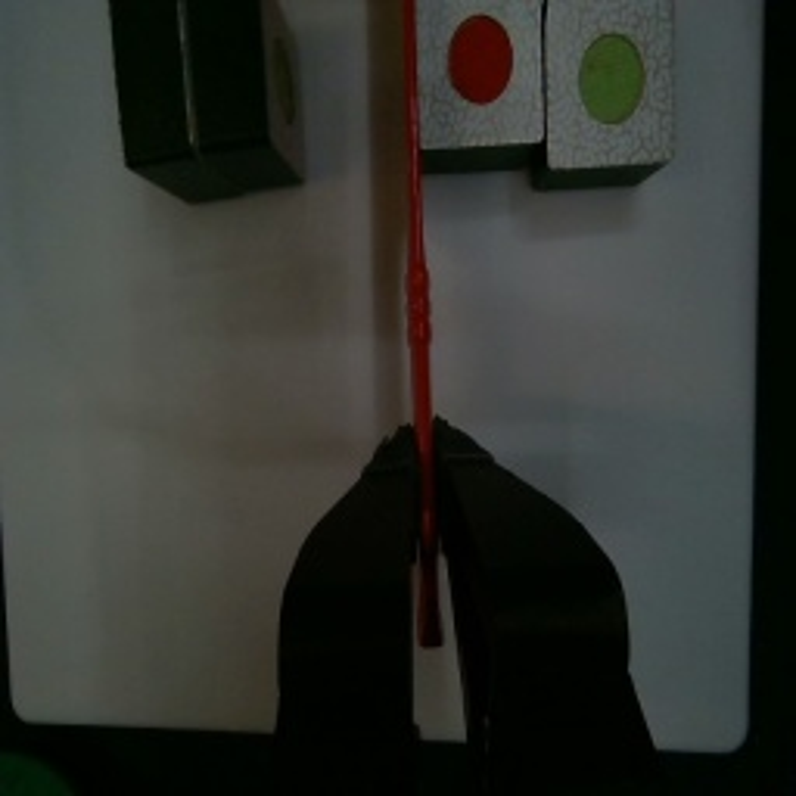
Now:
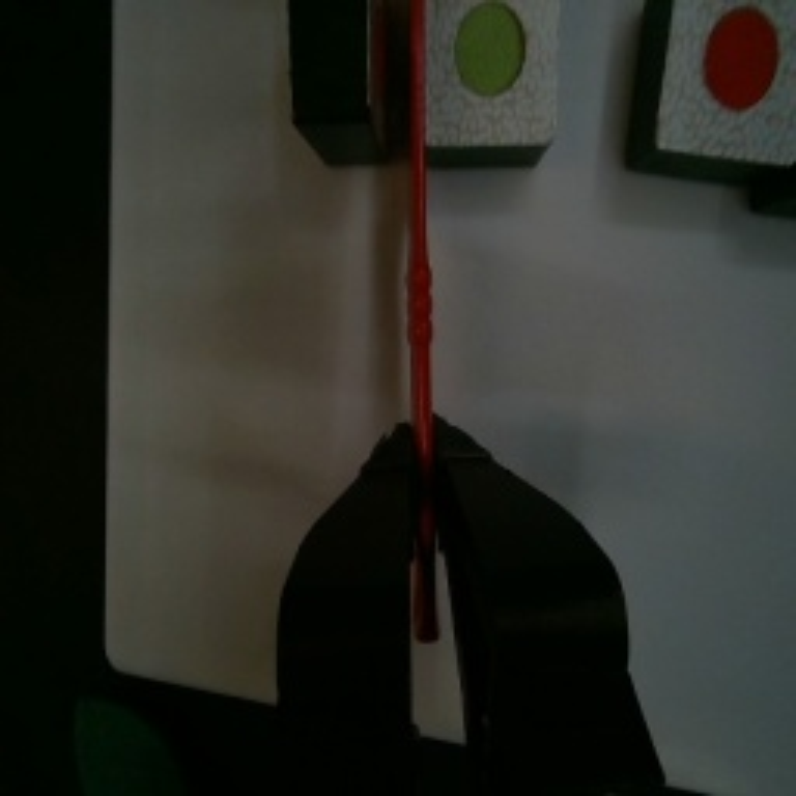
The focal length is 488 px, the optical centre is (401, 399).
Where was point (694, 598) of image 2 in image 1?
hidden
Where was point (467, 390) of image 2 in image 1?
[332, 393]
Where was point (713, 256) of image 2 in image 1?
[542, 234]
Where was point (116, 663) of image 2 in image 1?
[24, 714]
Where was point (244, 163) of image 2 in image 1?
[111, 215]
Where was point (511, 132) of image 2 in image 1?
moved
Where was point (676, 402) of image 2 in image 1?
[526, 375]
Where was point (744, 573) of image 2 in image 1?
[610, 528]
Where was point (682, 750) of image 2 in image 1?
hidden
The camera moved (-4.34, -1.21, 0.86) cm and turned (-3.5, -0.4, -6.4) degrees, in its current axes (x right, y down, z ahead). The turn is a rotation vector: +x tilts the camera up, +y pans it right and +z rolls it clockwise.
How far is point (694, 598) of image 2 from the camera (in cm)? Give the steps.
Match in image 1: hidden, so can't triangulate
Estimated depth ≈ 15.9 cm
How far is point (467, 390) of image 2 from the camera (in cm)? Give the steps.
Match in image 1: (332, 393)
Lens distortion: small
With the camera's turn undone = (332, 393) rotated by (3.5, 0.4, 6.4) degrees = (338, 356)
Shift in x = 338 - 467 = -129 px
Pixels from centre = 338 - 401 = -63 px
Depth = (focal length · move right - pixels from centre · move ahead) / shift = (488 · (-4.34) - (-63) · 0.86) / (-129) = (-2117.92 - (-54.18)) / (-129) = -2063.74 / (-129) = 16.0 cm
